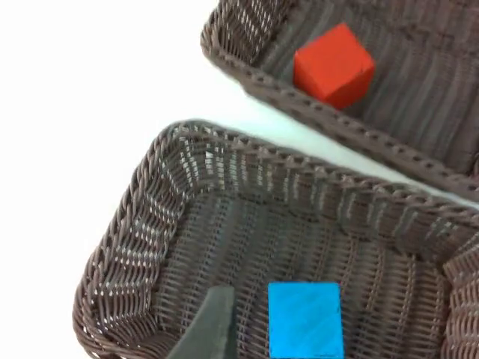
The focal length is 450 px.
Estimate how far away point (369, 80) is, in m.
0.40
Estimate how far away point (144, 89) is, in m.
0.46
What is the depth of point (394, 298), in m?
0.36
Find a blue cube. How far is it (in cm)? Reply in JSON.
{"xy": [304, 319], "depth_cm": 31.3}
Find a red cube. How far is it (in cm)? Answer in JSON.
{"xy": [332, 66], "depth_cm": 38.0}
